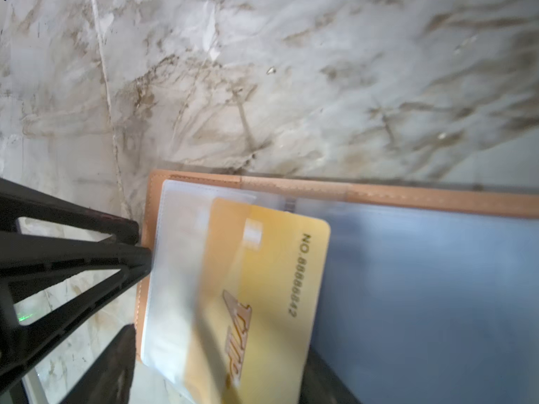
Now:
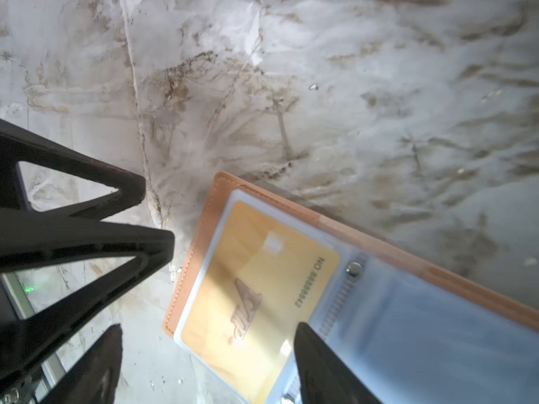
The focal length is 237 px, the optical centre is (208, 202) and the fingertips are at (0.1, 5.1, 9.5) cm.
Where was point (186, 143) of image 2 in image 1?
[154, 149]
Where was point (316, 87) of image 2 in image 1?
[273, 70]
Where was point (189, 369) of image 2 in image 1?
[165, 400]
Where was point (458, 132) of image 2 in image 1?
[433, 92]
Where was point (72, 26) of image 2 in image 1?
[58, 56]
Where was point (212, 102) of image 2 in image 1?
[176, 104]
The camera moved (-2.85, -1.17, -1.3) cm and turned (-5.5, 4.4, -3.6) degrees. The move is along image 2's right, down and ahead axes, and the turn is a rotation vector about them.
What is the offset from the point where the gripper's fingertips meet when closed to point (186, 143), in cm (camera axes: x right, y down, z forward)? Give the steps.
Match in image 1: (154, 149)
Lens distortion: small
Without the rotation = (154, 149) rotated by (5.5, -4.4, 3.6) degrees = (137, 119)
Disparity in x = 137 - 186 = -49 px
Pixels from centre = 137 - 208 = -71 px
Depth = (focal length * move right - pixels from centre * move ahead) / disparity = (237 * (-2.85) - (-71) * (-1.3)) / (-49) = (-675.45 - 92.3) / (-49) = -767.75 / (-49) = 15.7 cm
Right of the camera ≈ -1.5 cm
Down from the camera ≈ -3.6 cm
Offset = (right, down, depth) - fingertips = (-1.5, -3.6, 15.7) - (0.1, 5.1, 9.5) = (-1.6, -8.7, 6.2) cm
Between the fingers? no
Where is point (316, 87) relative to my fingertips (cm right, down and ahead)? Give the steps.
Match in image 1: (273, 70)
Lens distortion: small
Without the rotation = (273, 70) rotated by (5.5, -4.4, 3.6) degrees = (266, 46)
Disparity in x = 266 - 316 = -50 px
Pixels from centre = 266 - 208 = 58 px
Depth = (focal length * move right - pixels from centre * move ahead) / disparity = (237 * (-2.85) - 58 * (-1.3)) / (-50) = (-675.45 - (-75.4)) / (-50) = -600.05 / (-50) = 12.0 cm
Right of the camera ≈ 5.5 cm
Down from the camera ≈ -5.4 cm
Offset = (right, down, depth) - fingertips = (5.5, -5.4, 12.0) - (0.1, 5.1, 9.5) = (5.4, -10.5, 2.5) cm
Between the fingers? no
